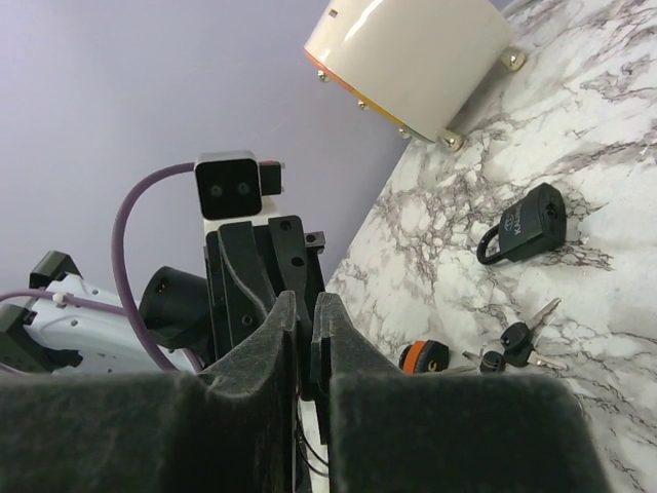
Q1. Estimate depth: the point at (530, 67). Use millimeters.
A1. 501 millimeters

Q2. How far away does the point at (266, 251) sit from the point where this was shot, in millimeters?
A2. 239 millimeters

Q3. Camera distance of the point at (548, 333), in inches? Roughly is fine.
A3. 12 inches

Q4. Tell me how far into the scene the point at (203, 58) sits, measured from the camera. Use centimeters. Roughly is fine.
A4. 72 centimeters

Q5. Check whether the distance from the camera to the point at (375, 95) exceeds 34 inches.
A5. no

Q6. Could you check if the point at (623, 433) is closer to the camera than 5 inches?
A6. no

